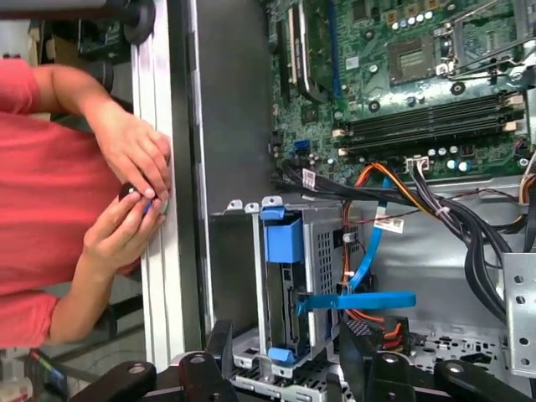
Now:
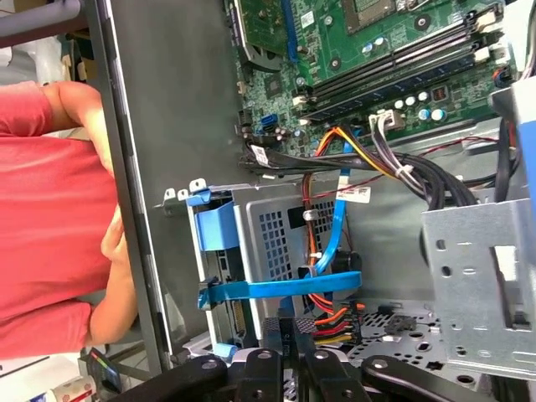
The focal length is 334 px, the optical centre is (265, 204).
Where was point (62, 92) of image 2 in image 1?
[56, 77]
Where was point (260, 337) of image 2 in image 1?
[314, 345]
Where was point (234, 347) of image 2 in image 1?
[290, 352]
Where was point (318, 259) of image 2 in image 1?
[351, 277]
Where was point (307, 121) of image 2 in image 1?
[344, 153]
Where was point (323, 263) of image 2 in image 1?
[356, 281]
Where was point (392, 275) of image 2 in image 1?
hidden
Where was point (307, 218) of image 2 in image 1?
[346, 240]
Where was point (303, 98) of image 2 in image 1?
[342, 132]
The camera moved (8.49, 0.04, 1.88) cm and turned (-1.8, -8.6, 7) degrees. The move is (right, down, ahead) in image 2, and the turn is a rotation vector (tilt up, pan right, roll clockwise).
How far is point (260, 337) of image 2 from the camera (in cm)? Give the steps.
In image 1: (314, 345)
Lens distortion: small
Corrected for the turn = (314, 345) rotated by (1.8, 8.6, -7) degrees = (383, 328)
Shift in x = 383 - 260 = 123 px
Pixels from centre = 383 - 265 = 118 px
Depth = (focal length * move right - pixels from centre * move ahead) / shift = (334 * 8.49 - 118 * 1.88) / 123 = (2835.66 - 221.84) / 123 = 2613.82 / 123 = 21.3 cm
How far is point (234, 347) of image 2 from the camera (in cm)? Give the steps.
In image 1: (290, 352)
Lens distortion: small
Corrected for the turn = (290, 352) rotated by (1.8, 8.6, -7) degrees = (358, 336)
Shift in x = 358 - 234 = 124 px
Pixels from centre = 358 - 265 = 93 px
Depth = (focal length * move right - pixels from centre * move ahead) / shift = (334 * 8.49 - 93 * 1.88) / 124 = (2835.66 - 174.84) / 124 = 2660.82 / 124 = 21.5 cm
